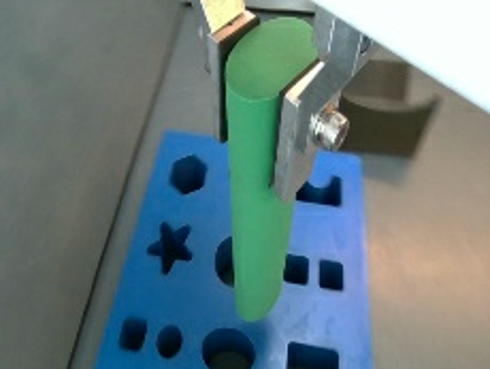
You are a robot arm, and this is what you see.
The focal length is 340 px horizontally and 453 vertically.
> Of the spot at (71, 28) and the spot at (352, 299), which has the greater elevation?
spot at (71, 28)
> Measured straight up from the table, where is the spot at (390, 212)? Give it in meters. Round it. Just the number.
0.00
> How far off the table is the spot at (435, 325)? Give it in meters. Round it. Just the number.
0.00
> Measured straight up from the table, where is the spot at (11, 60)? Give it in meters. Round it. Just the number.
0.12
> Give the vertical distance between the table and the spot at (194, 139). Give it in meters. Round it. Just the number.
0.05
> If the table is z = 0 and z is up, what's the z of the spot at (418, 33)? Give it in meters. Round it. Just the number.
0.28
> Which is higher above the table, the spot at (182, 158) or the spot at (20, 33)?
spot at (20, 33)
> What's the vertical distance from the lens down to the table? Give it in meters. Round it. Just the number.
0.33
